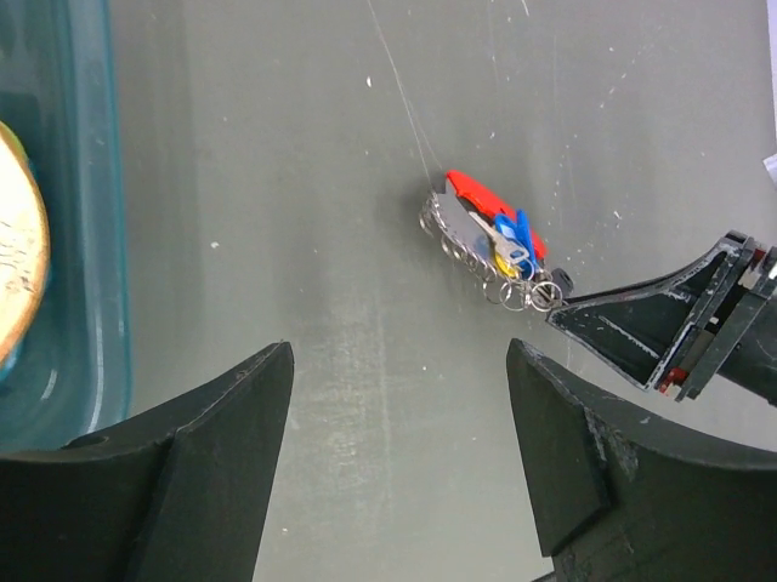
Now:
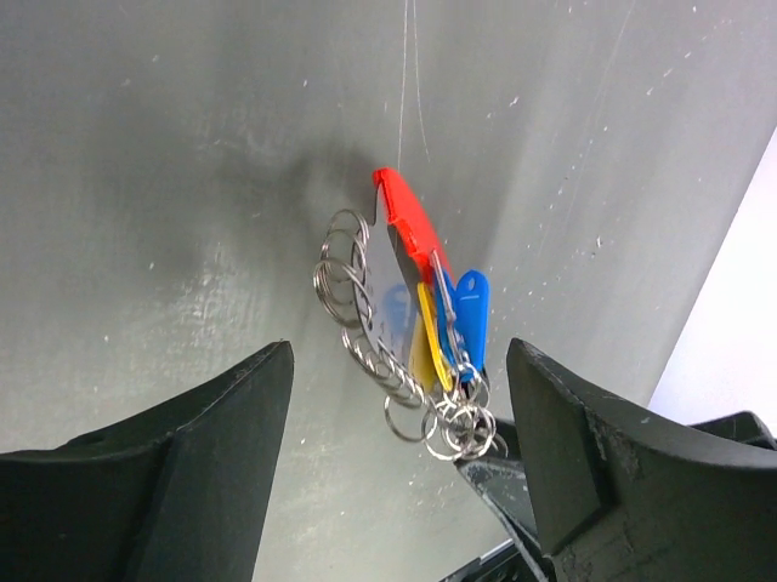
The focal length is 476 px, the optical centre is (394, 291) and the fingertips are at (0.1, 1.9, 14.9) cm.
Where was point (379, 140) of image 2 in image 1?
[415, 172]
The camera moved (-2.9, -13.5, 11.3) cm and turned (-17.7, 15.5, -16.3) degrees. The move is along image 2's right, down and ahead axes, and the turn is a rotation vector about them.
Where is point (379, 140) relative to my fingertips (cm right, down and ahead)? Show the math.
In image 1: (415, 172)
Lens distortion: small
With the camera's turn undone = (415, 172) rotated by (17.7, -15.5, 16.3) degrees = (341, -12)
Parallax in y = -12 - 140 = -152 px
Pixels from centre = -12 - 291 = -303 px
Depth = (focal length * move down - pixels from centre * move ahead) / parallax = (476 * (-13.5) - (-303) * 11.3) / (-152) = (-6426 - (-3423.9)) / (-152) = -3002.1 / (-152) = 19.8 cm
Right of the camera = (x - centre x) * depth / focal length = (379 - 394) * 19.8 / 476 = -0.6 cm
Down from the camera = (y - centre y) * depth / focal length = (140 - 291) * 19.8 / 476 = -6.3 cm
Offset = (right, down, depth) - fingertips = (-0.6, -6.3, 19.8) - (0.1, 1.9, 14.9) = (-0.7, -8.2, 4.9) cm
Would closing now pinch that exact spot? no
